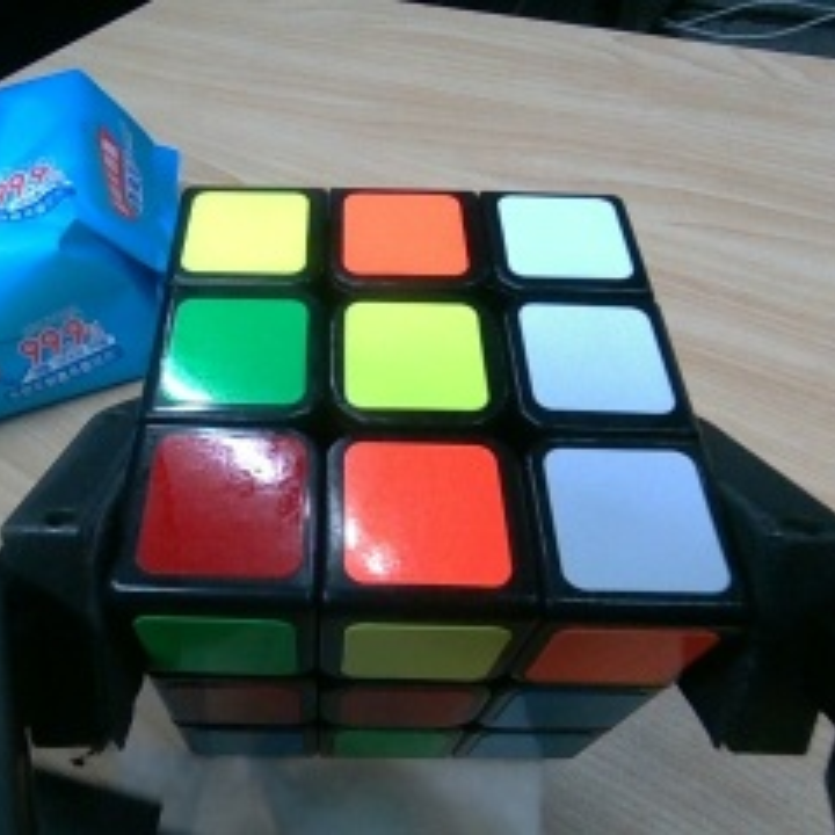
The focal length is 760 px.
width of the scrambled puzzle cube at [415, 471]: 6 centimetres
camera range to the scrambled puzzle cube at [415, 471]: 8 centimetres
